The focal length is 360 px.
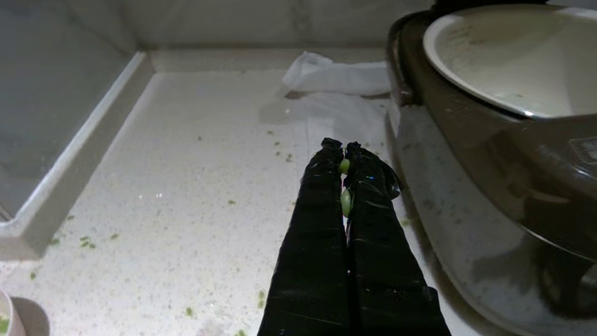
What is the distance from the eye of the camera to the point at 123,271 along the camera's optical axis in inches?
14.58

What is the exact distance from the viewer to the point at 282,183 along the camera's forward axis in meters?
0.454

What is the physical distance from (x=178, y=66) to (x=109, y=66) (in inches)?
5.46

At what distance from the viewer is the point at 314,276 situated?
0.081 m

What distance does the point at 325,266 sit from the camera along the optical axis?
8.3 centimetres

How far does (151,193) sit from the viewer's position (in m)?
0.453

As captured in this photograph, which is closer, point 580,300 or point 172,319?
point 580,300

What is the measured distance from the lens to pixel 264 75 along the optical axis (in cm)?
65.7

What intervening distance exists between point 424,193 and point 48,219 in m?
0.402

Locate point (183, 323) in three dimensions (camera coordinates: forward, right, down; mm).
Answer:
(325, -105, 141)

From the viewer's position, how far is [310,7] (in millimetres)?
632

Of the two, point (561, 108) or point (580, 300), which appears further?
point (561, 108)

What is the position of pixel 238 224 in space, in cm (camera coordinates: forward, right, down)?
(40.8, -6.7, 6.4)

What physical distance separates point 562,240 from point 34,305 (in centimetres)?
44.0

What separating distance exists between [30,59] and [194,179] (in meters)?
0.223

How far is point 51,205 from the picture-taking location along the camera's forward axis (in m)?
0.413

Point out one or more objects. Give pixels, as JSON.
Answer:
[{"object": "pale pink bowl", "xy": [13, 327]}]

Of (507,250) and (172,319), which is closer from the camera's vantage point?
(507,250)
